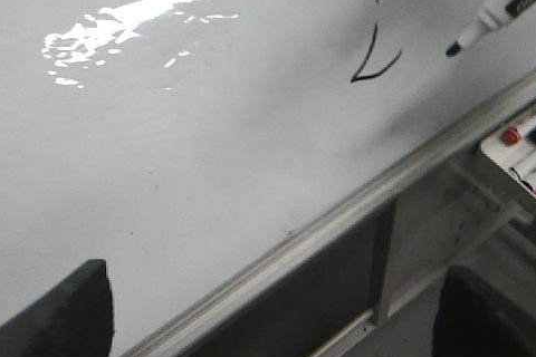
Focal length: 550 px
the whiteboard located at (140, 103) lateral offset from the jaws: left: 64 millimetres
fingertips to the whiteboard along approach axis: 163 millimetres
